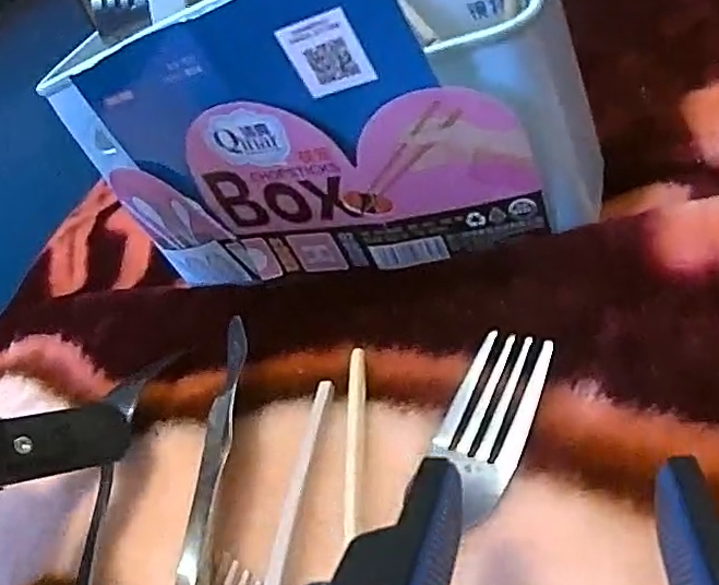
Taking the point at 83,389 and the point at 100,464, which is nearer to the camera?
the point at 100,464

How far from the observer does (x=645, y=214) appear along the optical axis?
7.30 inches

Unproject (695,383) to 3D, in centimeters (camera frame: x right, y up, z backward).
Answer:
(7.7, -2.1, -14.0)

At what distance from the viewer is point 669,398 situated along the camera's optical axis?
14.1 cm

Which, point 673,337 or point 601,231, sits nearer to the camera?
point 673,337

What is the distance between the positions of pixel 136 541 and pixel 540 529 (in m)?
0.129

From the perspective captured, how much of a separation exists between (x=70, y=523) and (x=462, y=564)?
154mm

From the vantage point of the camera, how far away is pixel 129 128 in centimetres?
21.6

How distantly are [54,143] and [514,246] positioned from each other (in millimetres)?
675

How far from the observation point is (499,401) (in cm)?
16.3

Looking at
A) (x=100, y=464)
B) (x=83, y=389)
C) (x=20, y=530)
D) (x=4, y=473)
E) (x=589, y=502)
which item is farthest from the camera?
(x=83, y=389)

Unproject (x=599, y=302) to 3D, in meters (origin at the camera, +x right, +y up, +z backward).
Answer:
(0.064, -0.003, -0.172)

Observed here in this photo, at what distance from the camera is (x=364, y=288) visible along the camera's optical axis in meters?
0.227

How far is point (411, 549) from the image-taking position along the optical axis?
0.303 feet

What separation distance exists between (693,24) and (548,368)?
208 mm

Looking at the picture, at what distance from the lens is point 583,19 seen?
320mm

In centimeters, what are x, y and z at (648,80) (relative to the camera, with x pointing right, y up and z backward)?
(11.6, 9.0, -24.9)

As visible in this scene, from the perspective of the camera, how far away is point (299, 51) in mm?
170

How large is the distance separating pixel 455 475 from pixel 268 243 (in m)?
0.144

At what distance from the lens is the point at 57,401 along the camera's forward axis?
0.281m

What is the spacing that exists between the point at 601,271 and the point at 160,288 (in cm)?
20.5

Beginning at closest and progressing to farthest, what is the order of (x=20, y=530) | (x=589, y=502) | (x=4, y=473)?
(x=589, y=502)
(x=4, y=473)
(x=20, y=530)

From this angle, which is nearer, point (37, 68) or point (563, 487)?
point (563, 487)
